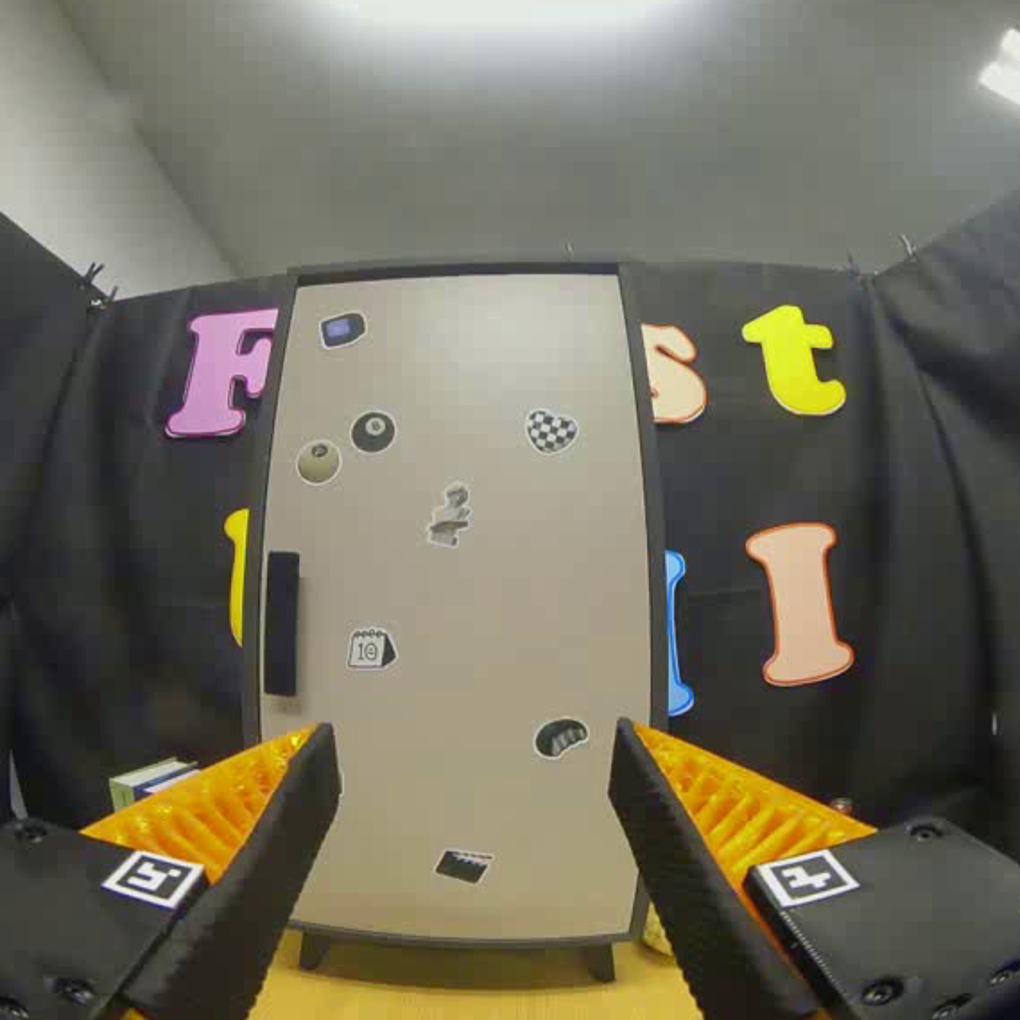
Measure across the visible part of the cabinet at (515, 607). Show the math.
Real size: about 34.4 cm
Endpoints: (262, 603), (653, 610)
Apparent size = sqrt((653 - 262)^2 + (610 - 603)^2) = 391 px
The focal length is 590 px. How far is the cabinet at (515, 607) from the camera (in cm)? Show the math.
Depth = focal length * real size / apparent size = 590 * 34.4 / 391 = 51.9 cm
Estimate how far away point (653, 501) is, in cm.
50.9
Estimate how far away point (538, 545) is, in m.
0.507
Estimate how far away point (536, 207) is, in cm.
224.0
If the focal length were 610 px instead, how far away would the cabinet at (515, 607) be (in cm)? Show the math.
Depth = focal length * real size / apparent size = 610 * 34.4 / 391 = 53.7 cm
